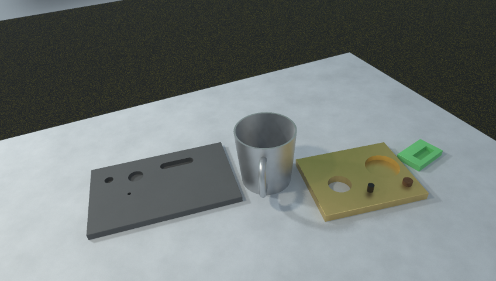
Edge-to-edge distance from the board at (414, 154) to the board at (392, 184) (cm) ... 0.6 centimetres
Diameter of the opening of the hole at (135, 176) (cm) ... 2.4 centimetres
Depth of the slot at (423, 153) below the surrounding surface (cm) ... 0.8 centimetres
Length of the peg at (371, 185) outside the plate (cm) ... 1.1 centimetres
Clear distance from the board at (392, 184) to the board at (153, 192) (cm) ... 9.9 centimetres
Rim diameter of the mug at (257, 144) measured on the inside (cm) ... 8.4 centimetres
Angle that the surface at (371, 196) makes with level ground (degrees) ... 0°
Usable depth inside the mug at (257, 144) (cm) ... 9.0 centimetres
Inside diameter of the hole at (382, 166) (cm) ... 5.1 centimetres
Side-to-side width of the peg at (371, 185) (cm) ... 0.9 centimetres
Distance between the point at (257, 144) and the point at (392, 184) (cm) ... 20.8 centimetres
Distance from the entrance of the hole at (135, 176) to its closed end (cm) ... 0.7 centimetres
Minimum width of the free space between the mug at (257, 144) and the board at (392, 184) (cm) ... 1.4 centimetres
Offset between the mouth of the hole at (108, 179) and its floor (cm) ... 0.8 centimetres
